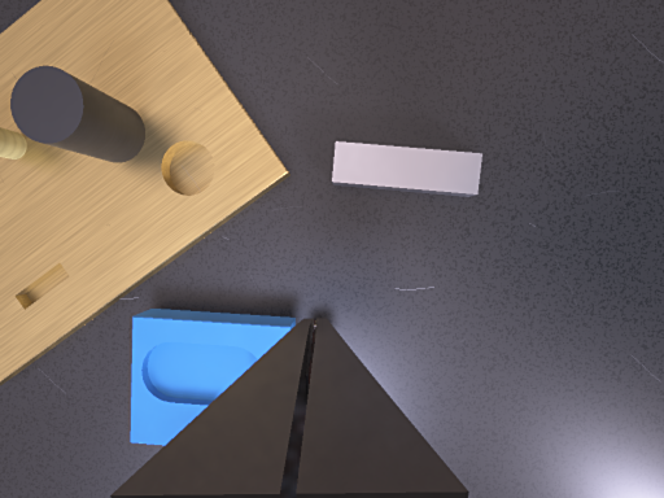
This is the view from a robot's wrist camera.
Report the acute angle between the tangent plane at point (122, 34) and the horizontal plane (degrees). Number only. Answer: 0
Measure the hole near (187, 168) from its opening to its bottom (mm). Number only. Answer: 9
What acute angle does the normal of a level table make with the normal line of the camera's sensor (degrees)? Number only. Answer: 5
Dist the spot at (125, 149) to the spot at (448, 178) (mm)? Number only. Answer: 161
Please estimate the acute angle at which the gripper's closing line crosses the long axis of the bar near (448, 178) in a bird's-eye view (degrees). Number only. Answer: 7
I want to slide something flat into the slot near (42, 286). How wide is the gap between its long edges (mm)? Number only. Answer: 9
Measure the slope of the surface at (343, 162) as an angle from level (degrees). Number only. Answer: 0
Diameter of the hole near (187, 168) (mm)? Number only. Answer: 29
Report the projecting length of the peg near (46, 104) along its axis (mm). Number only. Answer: 44
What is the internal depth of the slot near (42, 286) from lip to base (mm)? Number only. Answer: 7
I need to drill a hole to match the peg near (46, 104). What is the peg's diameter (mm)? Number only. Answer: 31
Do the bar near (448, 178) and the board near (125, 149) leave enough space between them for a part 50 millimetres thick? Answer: No.
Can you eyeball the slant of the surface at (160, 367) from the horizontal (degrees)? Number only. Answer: 0
